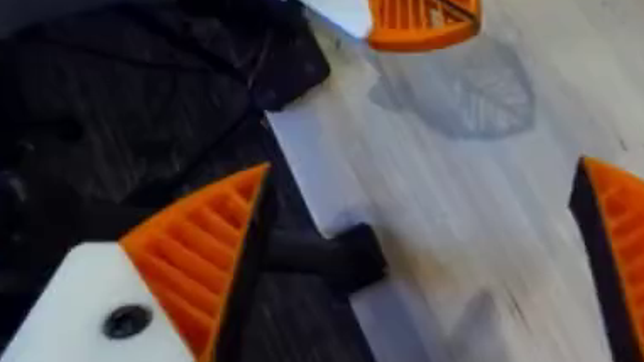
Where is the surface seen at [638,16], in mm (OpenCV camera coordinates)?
(235, -123, 430)

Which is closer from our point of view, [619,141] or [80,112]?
[619,141]

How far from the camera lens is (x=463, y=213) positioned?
0.461 meters

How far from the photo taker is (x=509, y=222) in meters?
0.445

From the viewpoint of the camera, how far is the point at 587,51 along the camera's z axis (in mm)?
441

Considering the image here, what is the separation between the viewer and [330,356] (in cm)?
140.4

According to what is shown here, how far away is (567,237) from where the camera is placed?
0.425 meters

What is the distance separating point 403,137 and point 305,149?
0.287 ft

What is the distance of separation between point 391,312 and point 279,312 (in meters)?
1.035

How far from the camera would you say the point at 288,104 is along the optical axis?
0.543 m

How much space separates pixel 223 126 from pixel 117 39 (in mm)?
480

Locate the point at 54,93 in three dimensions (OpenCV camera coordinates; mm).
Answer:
(-773, -259, 1949)

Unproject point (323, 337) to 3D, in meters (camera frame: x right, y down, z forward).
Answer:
(0.008, 0.350, 1.419)

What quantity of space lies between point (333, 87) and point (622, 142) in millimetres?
239

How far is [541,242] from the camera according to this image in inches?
17.03

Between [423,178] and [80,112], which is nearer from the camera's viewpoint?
[423,178]

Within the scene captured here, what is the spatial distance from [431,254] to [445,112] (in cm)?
11.2

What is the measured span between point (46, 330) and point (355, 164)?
350mm

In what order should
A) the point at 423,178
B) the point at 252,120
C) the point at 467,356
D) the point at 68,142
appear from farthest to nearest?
the point at 68,142
the point at 252,120
the point at 423,178
the point at 467,356

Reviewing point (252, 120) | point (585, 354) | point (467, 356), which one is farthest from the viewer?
point (252, 120)

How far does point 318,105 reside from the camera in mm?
533

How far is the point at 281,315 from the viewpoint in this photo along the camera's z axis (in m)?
1.473

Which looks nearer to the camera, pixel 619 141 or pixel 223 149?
pixel 619 141
